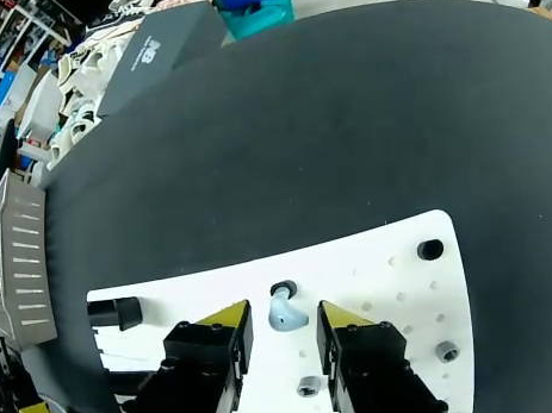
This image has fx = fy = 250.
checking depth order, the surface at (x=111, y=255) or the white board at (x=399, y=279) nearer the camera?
white board at (x=399, y=279)
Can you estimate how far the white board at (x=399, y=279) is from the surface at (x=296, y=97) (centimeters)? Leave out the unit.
13.4
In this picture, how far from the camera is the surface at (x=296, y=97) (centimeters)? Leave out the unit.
16.3
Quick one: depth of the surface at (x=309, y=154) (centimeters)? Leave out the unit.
15.3
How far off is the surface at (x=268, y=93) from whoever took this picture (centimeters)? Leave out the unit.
17.0
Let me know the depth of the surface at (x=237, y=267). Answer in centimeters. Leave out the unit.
14.4
